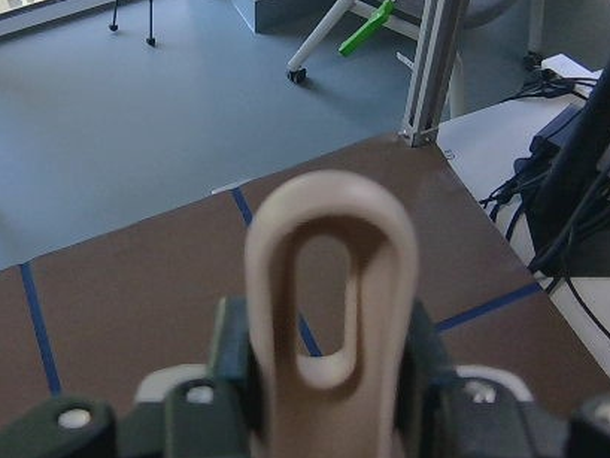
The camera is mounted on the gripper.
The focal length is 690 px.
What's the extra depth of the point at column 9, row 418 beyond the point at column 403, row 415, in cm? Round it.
50 centimeters
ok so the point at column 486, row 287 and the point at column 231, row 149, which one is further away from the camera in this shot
the point at column 231, row 149
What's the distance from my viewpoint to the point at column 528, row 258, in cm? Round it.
76 centimeters
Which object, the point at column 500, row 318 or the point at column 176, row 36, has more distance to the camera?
the point at column 176, row 36
